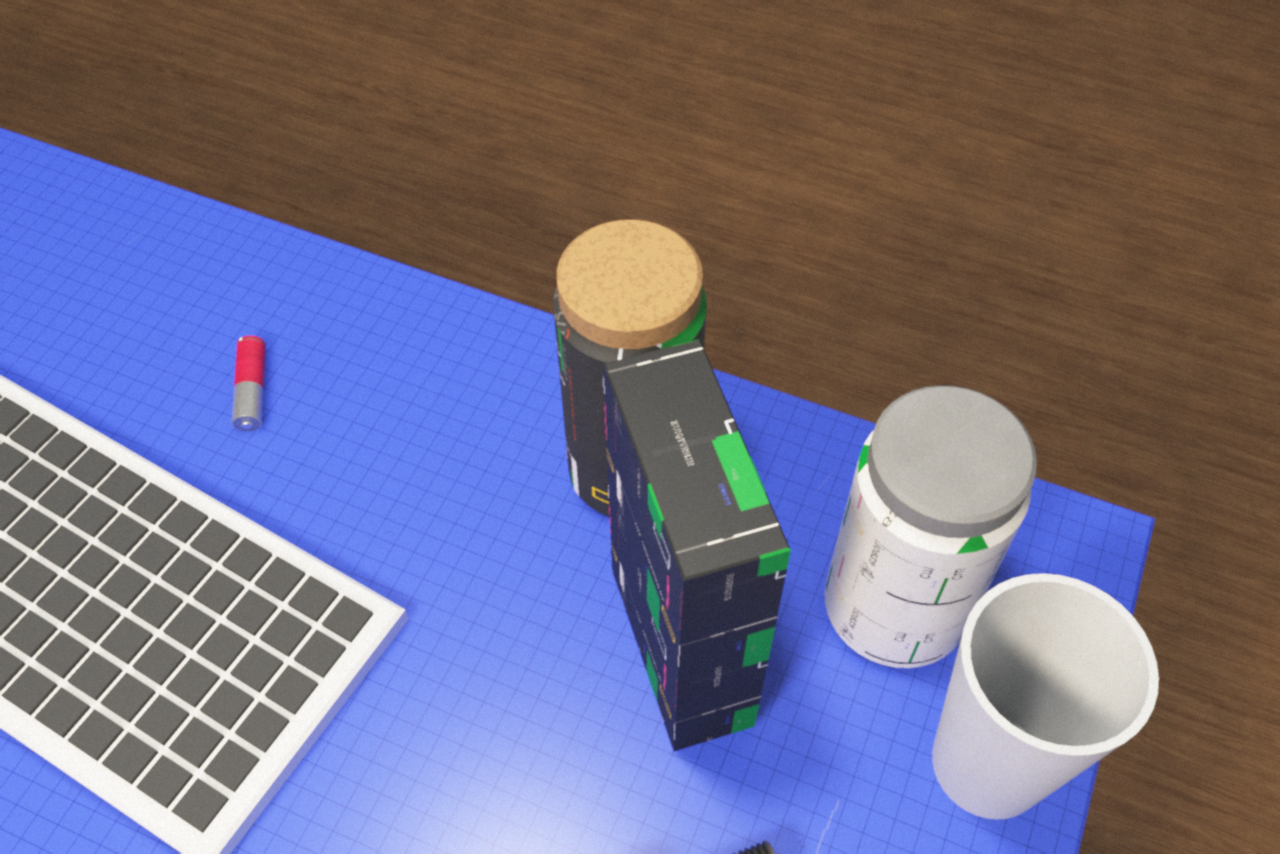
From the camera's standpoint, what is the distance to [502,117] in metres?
1.717

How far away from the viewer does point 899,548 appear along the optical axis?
0.469m

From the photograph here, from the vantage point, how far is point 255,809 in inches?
20.13

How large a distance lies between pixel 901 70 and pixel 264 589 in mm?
1441

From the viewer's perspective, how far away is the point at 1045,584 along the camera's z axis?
1.508ft

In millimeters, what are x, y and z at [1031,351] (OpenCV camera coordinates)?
(464, -90, 1494)

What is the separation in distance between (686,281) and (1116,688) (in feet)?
0.721

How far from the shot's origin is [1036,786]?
46.4 cm

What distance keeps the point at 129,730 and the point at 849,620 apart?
30.6 cm

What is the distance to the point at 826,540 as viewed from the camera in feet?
1.935

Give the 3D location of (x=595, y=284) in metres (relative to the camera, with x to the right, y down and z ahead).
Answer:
(-0.017, -0.055, 0.484)

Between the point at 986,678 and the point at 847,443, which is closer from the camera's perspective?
the point at 986,678

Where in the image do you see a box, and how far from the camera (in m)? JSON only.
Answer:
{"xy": [691, 541], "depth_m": 0.407}

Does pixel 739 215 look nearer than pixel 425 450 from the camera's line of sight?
No

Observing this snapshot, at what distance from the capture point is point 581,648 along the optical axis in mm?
560

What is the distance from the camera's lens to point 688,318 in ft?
1.593

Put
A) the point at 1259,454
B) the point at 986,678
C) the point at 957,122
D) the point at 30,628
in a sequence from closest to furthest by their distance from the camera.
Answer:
the point at 986,678 → the point at 30,628 → the point at 1259,454 → the point at 957,122

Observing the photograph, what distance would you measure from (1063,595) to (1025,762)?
0.207ft

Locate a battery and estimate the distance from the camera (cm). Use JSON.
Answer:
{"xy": [248, 384], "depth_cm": 62.3}
